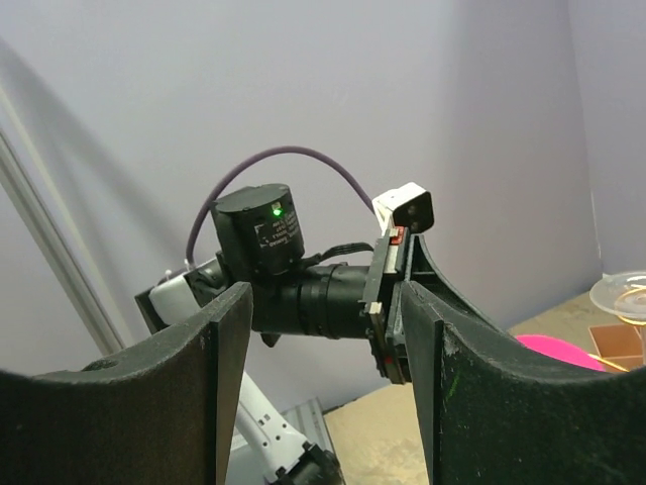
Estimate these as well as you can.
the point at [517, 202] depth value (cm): 85.0
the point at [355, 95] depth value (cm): 74.2
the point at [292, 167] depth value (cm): 75.6
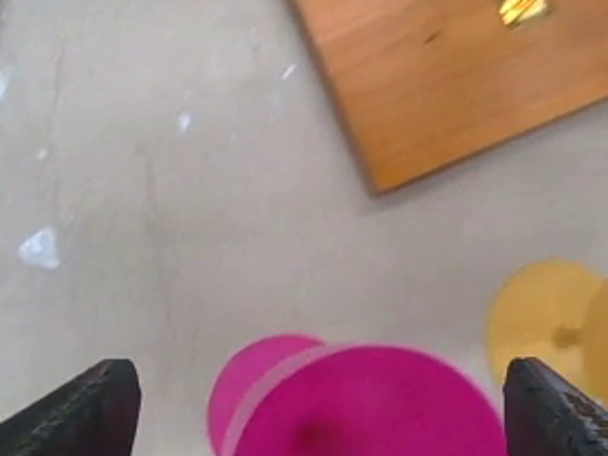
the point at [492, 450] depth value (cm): 24.4
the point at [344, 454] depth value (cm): 33.2
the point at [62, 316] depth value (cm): 38.2
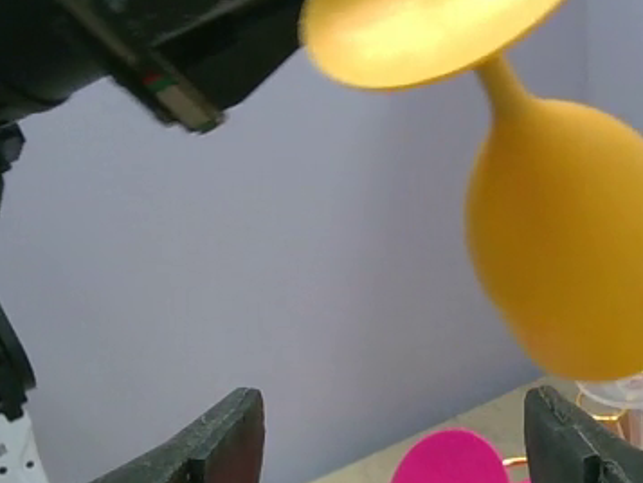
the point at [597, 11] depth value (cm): 92.7
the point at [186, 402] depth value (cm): 85.4
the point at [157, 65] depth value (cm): 20.7
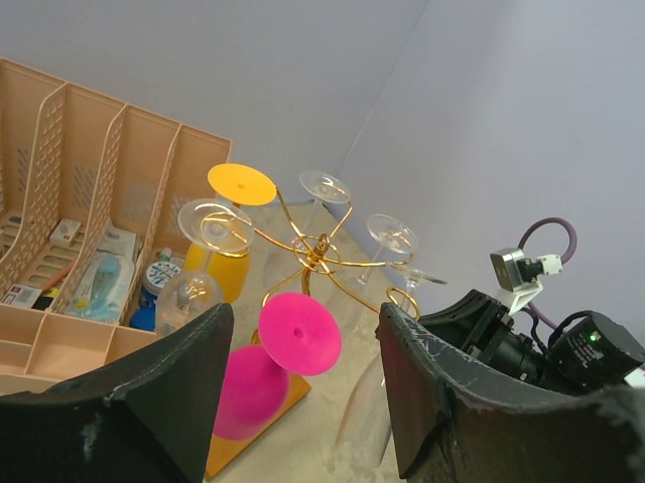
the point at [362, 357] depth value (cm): 78.1
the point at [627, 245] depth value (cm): 68.8
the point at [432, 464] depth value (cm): 7.9
